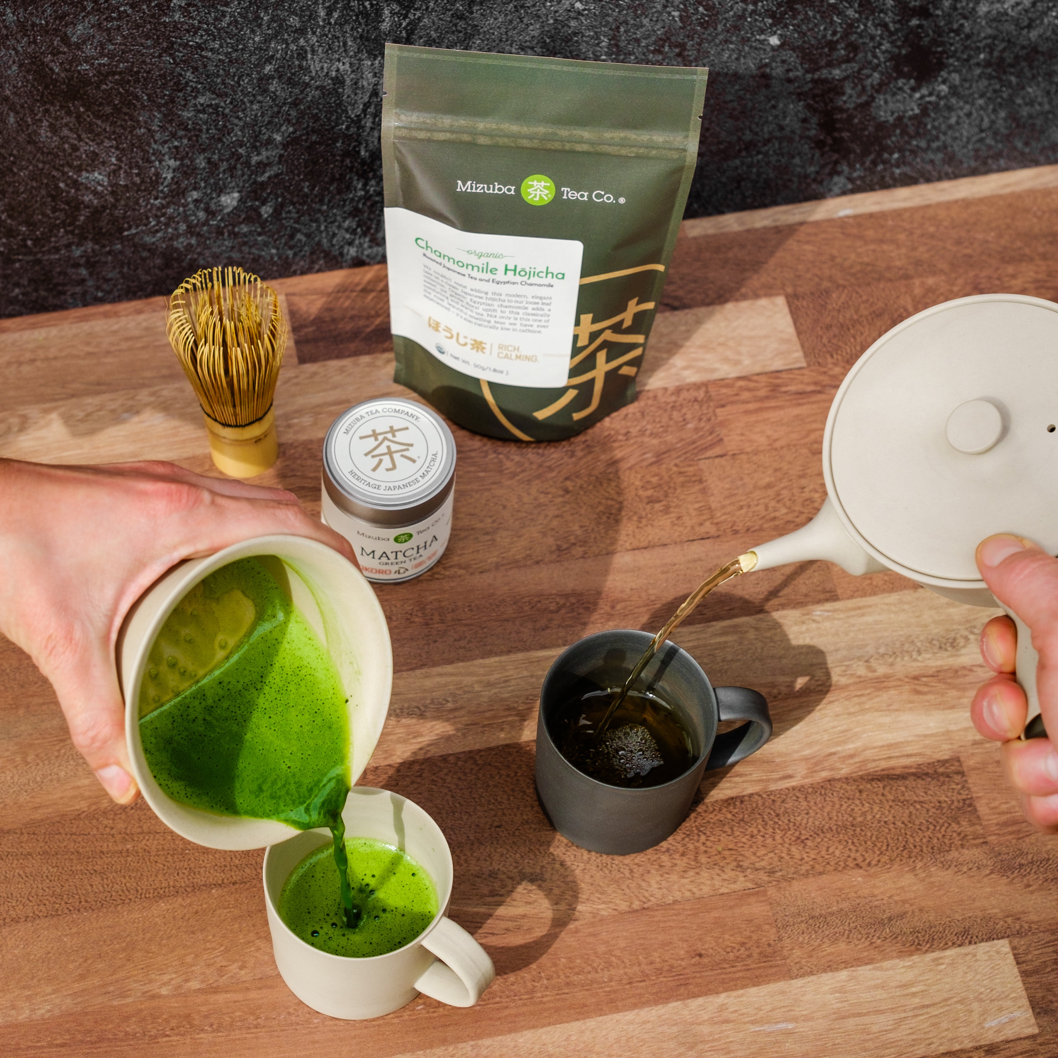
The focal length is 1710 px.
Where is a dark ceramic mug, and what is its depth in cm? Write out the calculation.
Pixel: (649, 803)
Edge pixels: (553, 824), (706, 676)
Size in pixels = √((706 − 553)² + (824 − 676)²) = 213 px
Real size ≈ 9.8 cm
Distance from the camera = focal length × real size / size in pixels = 1710 × 9.8 / 213 = 78.7 cm
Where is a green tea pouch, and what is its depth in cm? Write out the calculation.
Pixel: (531, 229)
Edge pixels: (506, 438), (550, 60)
Size in pixels = √((550 − 506)² + (438 − 60)²) = 381 px
Real size ≈ 18.5 cm
Distance from the camera = focal length × real size / size in pixels = 1710 × 18.5 / 381 = 83.0 cm
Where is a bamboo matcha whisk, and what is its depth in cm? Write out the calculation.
Pixel: (231, 363)
Edge pixels: (216, 268), (250, 475)
Size in pixels = √((250 − 216)² + (475 − 268)²) = 210 px
Real size ≈ 10.3 cm
Distance from the camera = focal length × real size / size in pixels = 1710 × 10.3 / 210 = 83.9 cm
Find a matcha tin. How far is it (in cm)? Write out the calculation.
Pixel: (389, 486)
Edge pixels: (383, 399), (398, 579)
Size in pixels = √((398 − 383)² + (579 − 399)²) = 181 px
Real size ≈ 8.8 cm
Distance from the camera = focal length × real size / size in pixels = 1710 × 8.8 / 181 = 83.1 cm
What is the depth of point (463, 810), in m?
0.83
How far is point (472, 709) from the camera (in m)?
0.85
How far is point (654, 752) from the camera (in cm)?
81.8
